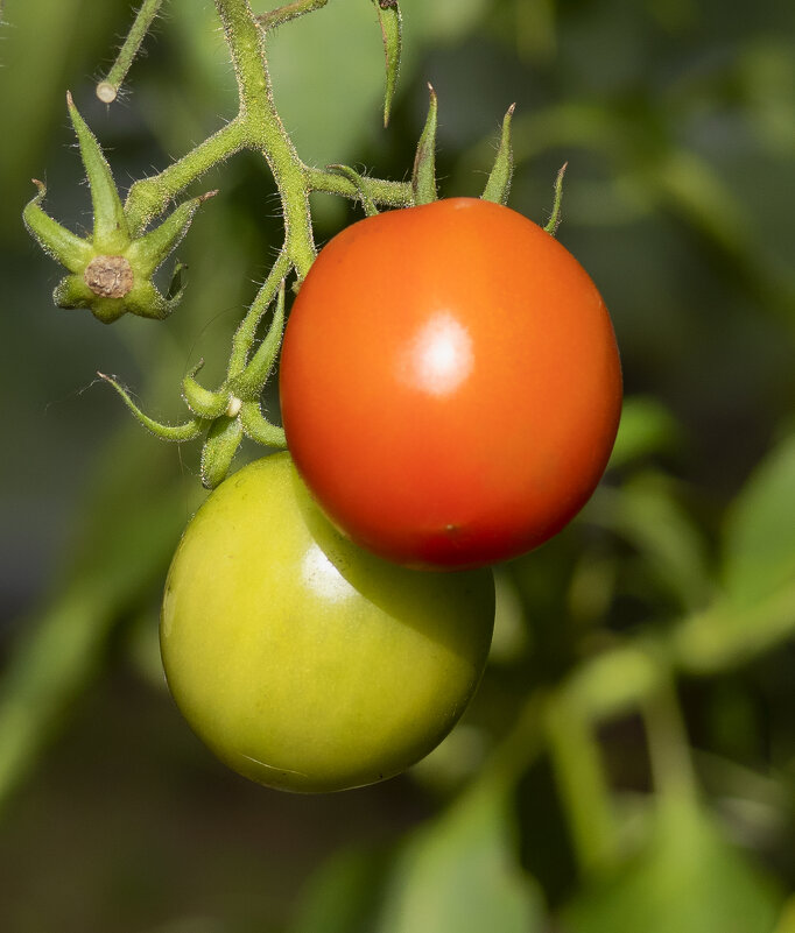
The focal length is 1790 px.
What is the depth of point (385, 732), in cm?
32.1
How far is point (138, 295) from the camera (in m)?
0.30
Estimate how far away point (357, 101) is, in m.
0.39
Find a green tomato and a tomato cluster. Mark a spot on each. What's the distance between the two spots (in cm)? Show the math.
Green tomato: pixel (312, 640), depth ≈ 31.7 cm
Tomato cluster: pixel (389, 496), depth ≈ 29.1 cm
Gap across the image ≈ 2.9 cm
Depth gap = 31.7 - 29.1 = 2.6 cm
Distance = √(gap across the image² + depth gap²) = √(2.9² + 2.6²) = 3.9 cm
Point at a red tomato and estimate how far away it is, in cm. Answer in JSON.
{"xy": [448, 383], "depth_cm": 28.5}
